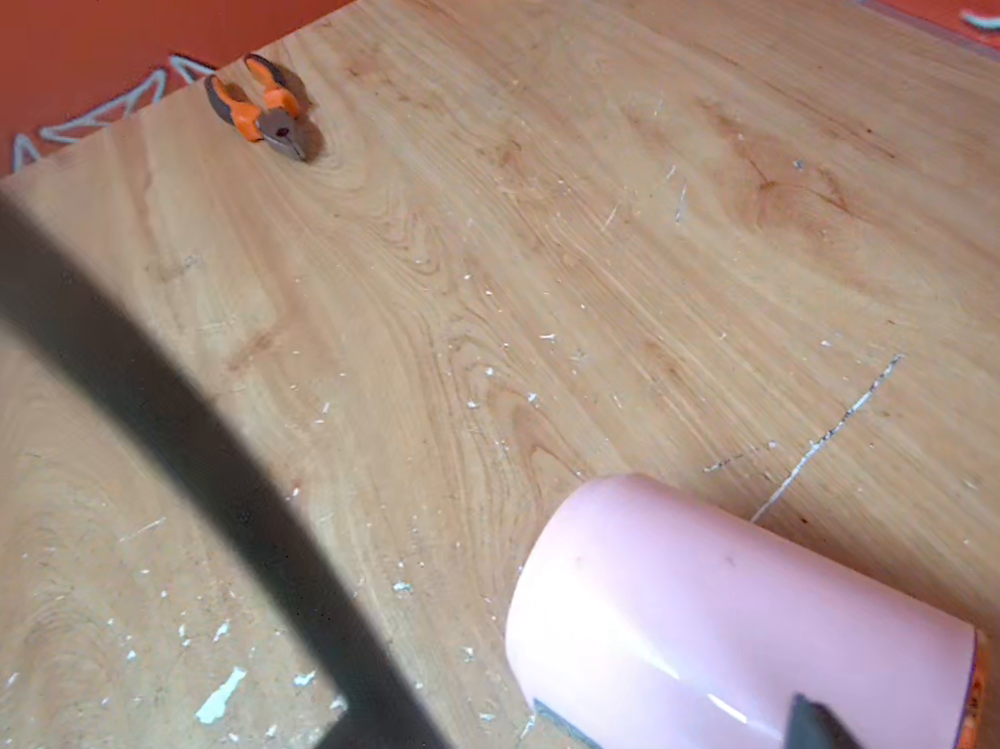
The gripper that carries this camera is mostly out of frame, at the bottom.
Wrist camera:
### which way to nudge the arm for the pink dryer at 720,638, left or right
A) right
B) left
A

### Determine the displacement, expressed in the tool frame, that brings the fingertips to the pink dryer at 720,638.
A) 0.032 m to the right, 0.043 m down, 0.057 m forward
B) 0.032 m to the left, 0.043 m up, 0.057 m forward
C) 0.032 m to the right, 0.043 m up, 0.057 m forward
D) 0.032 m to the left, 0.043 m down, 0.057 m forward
A

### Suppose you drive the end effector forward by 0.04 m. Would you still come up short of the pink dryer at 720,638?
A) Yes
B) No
A

